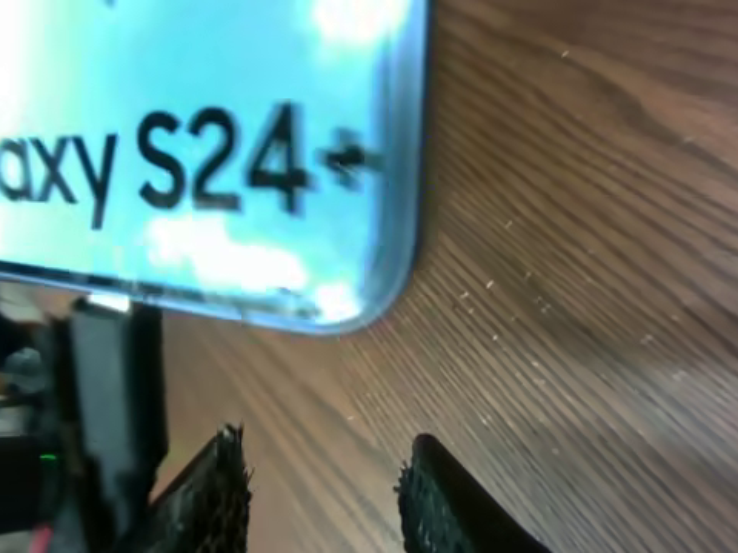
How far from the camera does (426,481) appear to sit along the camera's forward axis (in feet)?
0.258

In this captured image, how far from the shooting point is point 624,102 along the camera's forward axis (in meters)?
0.169

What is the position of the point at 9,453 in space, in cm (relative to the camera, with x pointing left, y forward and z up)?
(23.8, 31.3, -11.8)

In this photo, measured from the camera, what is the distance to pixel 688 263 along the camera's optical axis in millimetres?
150

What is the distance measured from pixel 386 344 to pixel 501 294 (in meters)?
0.054

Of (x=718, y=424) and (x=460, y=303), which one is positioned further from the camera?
(x=460, y=303)

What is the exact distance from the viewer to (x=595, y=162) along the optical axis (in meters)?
0.171

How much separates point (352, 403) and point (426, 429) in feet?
0.127

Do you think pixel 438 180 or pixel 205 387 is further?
pixel 205 387

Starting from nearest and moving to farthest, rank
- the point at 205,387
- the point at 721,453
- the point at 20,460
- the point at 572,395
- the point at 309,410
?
the point at 721,453 < the point at 572,395 < the point at 309,410 < the point at 205,387 < the point at 20,460

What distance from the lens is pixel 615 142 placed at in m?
0.168

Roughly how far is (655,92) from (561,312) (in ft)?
0.248

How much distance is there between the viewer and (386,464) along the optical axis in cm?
20.2

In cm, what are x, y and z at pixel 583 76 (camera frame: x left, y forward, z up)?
(-7.5, 17.9, 7.0)

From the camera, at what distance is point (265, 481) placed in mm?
244

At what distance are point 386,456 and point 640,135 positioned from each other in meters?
0.147

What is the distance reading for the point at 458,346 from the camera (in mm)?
191

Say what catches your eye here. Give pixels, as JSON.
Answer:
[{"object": "charger connector", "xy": [106, 401]}]
